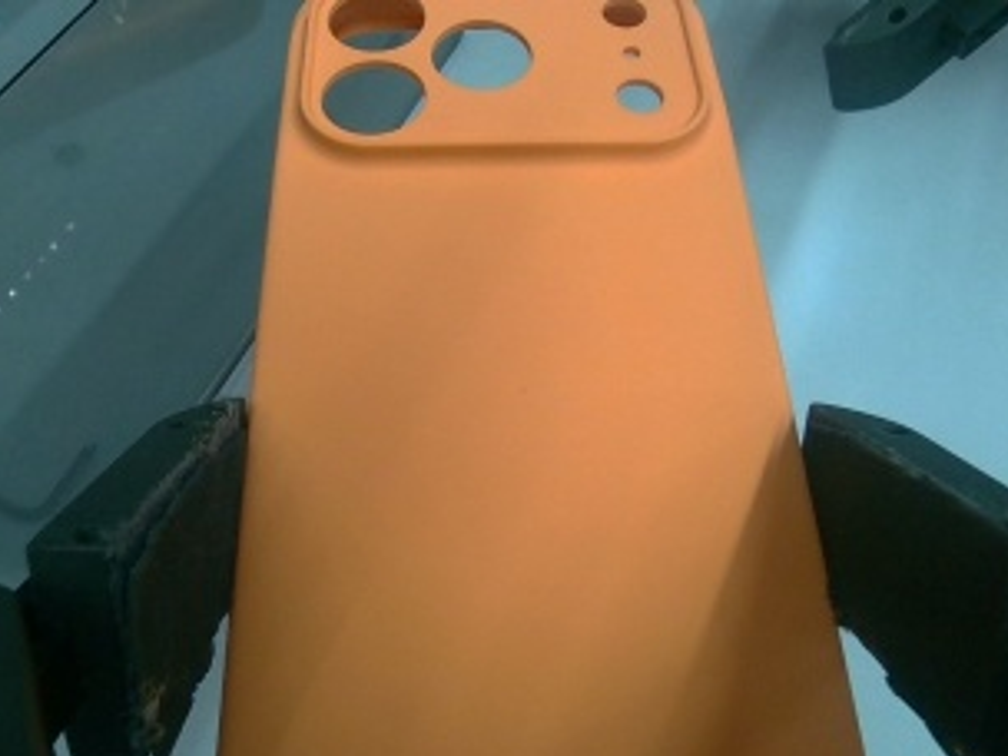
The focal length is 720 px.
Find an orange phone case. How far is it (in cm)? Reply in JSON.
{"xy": [532, 618], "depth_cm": 7.8}
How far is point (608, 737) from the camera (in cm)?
7.3
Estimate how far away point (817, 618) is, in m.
0.08
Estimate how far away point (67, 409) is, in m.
0.18
